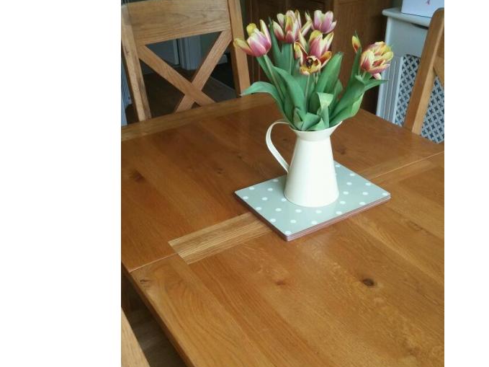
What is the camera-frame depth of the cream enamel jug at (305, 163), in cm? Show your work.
Edges: (303, 131), (303, 207)
Physical size across the line of sight ≈ 15.4 cm
Apparent size = 207 - 131 = 76 px
Focal length ≈ 510 px
Depth = focal length * physical size / apparent size = 510 * 15.4 / 76 = 103.3 cm
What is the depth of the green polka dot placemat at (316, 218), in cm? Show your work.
Edges: (235, 192), (390, 196)
Physical size across the line of sight ≈ 32.6 cm
Apparent size = sqrt((390 - 235)^2 + (196 - 192)^2) = 155 px
Depth = focal length * physical size / apparent size = 510 * 32.6 / 155 = 107.3 cm
